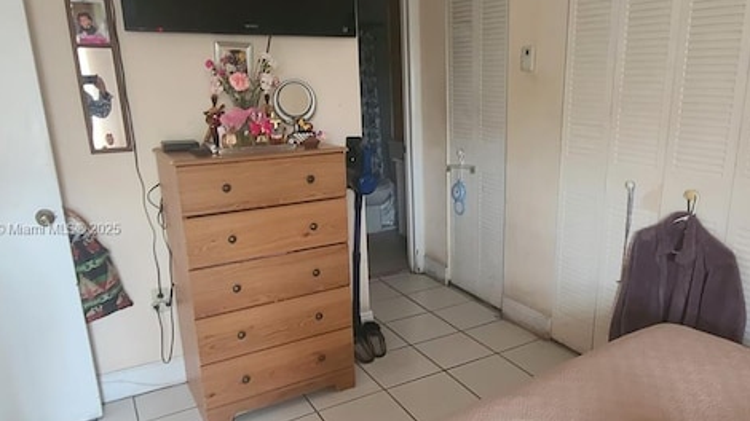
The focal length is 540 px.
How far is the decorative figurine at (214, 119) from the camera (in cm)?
228.3
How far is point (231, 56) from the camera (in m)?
2.449
